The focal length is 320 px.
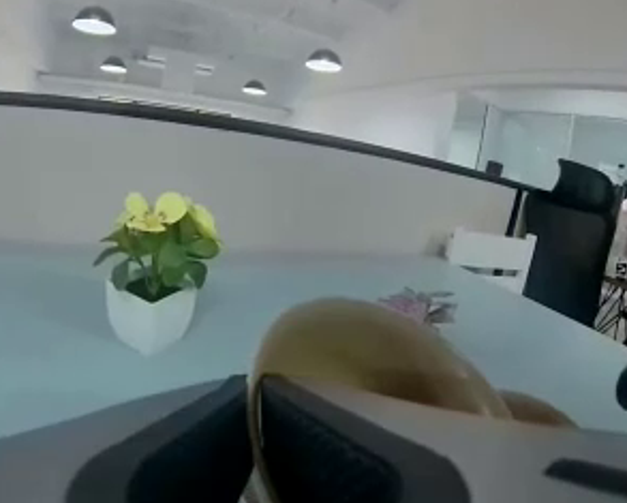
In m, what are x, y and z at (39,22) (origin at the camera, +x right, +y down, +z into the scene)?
(-4.047, -3.450, 3.035)

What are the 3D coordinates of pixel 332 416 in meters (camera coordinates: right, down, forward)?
(0.006, 0.045, 0.086)

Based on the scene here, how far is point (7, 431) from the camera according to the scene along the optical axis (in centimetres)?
15.2

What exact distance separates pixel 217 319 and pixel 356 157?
0.490m

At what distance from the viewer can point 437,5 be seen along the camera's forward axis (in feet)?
11.875

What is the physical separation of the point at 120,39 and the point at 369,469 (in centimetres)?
637.6

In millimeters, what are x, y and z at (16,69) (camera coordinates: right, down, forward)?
(-4340, -2653, 3052)

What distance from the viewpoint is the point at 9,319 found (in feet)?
0.814

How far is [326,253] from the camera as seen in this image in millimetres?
733

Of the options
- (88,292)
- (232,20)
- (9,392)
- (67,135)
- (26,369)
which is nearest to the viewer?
(9,392)

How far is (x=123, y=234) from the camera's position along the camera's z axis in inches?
9.76

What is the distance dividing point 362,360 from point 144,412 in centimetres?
10.3

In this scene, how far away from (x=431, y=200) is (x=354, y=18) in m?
4.954

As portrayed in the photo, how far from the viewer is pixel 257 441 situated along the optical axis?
105 millimetres

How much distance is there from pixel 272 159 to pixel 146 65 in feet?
19.043

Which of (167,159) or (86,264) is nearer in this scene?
(86,264)

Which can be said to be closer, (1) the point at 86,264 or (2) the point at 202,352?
(2) the point at 202,352

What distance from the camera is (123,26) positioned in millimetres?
3963

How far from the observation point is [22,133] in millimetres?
362

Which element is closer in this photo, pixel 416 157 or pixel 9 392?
pixel 9 392

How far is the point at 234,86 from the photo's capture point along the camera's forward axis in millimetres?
5256

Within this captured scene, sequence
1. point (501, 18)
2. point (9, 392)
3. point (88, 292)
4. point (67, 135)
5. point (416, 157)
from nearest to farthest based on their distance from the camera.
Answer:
point (9, 392), point (88, 292), point (67, 135), point (416, 157), point (501, 18)

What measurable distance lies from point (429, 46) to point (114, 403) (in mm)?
5058
